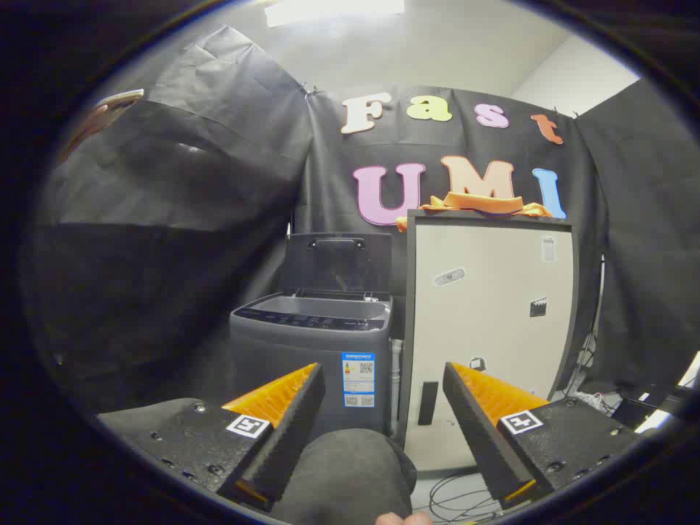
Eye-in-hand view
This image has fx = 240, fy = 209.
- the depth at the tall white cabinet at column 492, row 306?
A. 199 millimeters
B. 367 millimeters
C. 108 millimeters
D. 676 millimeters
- B
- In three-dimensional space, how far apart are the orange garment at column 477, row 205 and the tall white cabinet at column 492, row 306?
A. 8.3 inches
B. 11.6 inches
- A
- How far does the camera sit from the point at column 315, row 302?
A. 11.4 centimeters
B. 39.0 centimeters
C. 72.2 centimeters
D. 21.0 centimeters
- C
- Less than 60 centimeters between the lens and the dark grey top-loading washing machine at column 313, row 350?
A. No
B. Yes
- B
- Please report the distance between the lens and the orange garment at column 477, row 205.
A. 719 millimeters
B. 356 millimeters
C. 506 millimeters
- B
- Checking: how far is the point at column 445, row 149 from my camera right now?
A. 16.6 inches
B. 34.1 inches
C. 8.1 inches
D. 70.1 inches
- B
